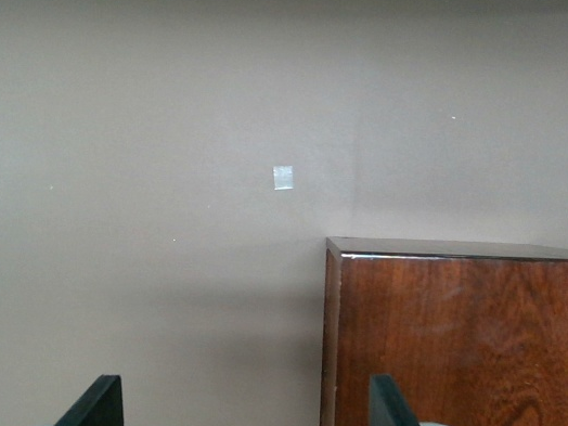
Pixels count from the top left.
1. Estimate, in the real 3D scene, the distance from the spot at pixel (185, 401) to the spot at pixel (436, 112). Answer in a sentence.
Measured point to point, the spot at pixel (185, 401) and the spot at pixel (436, 112) are 19.8 inches apart.
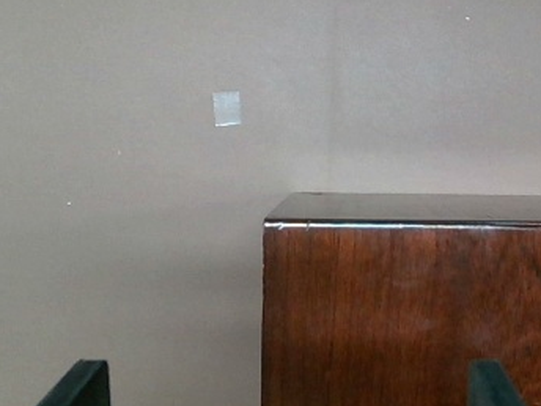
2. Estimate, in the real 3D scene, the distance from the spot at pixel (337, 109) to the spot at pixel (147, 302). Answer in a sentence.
Measured point to point, the spot at pixel (337, 109) and the spot at pixel (147, 302) are 9.6 inches apart.
